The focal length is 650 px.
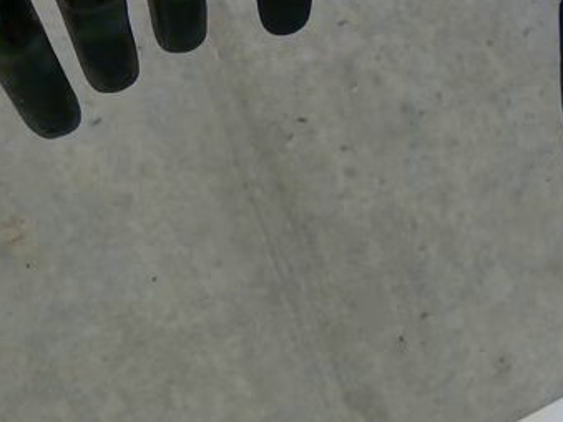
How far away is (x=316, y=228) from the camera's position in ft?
2.402

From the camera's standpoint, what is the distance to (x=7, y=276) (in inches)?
25.43

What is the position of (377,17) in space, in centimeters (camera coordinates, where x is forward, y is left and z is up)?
(77.9, -11.3, 22.3)

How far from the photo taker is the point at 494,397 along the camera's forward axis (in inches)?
30.11

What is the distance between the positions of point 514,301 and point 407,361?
15.9cm

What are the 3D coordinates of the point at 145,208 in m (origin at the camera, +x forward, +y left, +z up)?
(0.687, 0.141, 0.001)

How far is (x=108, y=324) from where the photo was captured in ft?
2.178

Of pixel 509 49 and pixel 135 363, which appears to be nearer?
pixel 135 363

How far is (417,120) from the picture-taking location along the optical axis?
0.779m

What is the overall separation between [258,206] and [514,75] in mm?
369

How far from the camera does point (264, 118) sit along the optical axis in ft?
2.398

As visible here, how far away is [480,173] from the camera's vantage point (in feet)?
2.603

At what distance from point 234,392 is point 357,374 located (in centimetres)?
14.2

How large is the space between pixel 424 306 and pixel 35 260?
1.406ft

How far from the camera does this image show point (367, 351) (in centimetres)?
73.1

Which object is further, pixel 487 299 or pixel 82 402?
pixel 487 299

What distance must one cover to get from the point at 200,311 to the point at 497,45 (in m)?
0.487

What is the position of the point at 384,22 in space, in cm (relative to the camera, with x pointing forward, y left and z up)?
(78.1, -12.1, 21.8)

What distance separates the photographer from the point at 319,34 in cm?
75.9

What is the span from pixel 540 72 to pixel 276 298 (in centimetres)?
44.6
